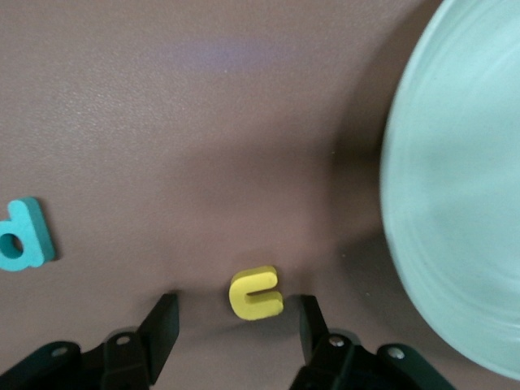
To pass between the small yellow foam letter at (257, 306) and the blue g-like letter at (26, 225) without going around either, which side of the blue g-like letter at (26, 225) should the fingers skim past, left or right? -> Right.
Using pixel coordinates with the origin at the top-left corner, does the blue g-like letter at (26, 225) have a larger x value than the small yellow foam letter at (257, 306)? -> No.
